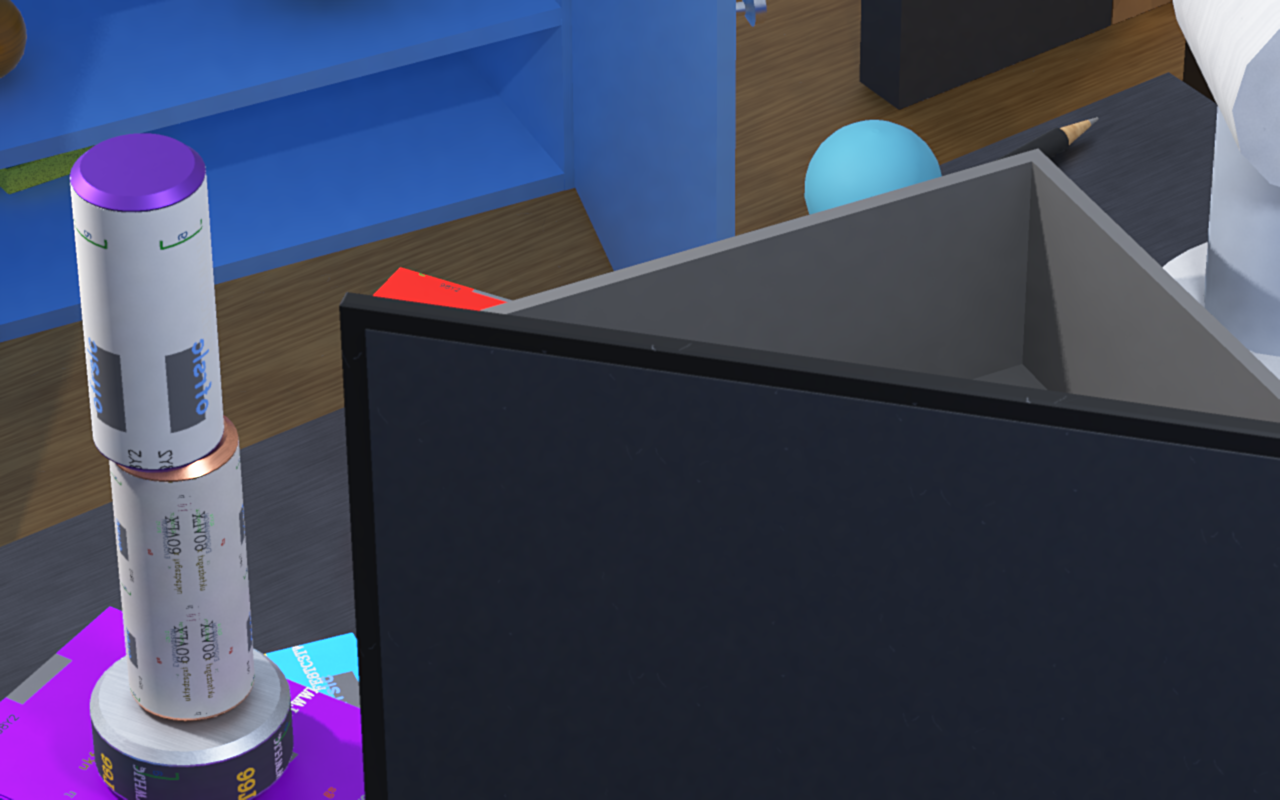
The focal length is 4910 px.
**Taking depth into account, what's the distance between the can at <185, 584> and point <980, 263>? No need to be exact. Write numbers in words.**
Forty-eight centimetres.

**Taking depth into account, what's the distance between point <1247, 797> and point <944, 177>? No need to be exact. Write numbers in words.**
Sixty-eight centimetres.

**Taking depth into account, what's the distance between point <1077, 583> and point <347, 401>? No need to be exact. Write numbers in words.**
Twenty-five centimetres.

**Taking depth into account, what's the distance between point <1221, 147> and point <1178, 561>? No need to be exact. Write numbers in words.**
Seventy-one centimetres.

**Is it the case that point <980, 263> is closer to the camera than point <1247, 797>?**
No.

